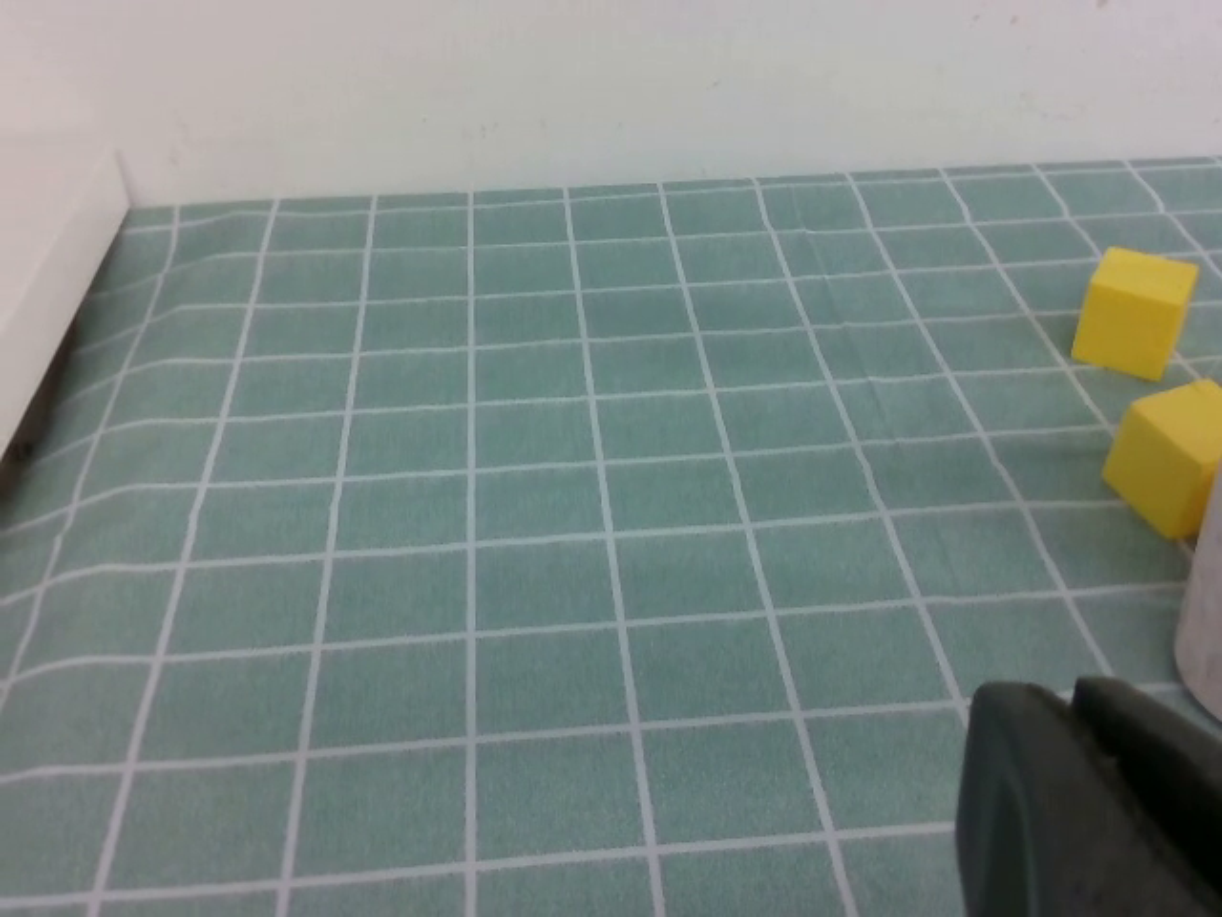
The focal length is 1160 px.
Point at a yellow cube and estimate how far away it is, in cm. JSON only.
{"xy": [1138, 295], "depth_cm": 48.7}
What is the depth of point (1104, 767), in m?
0.095
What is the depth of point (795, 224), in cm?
62.5
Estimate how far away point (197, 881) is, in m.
0.324
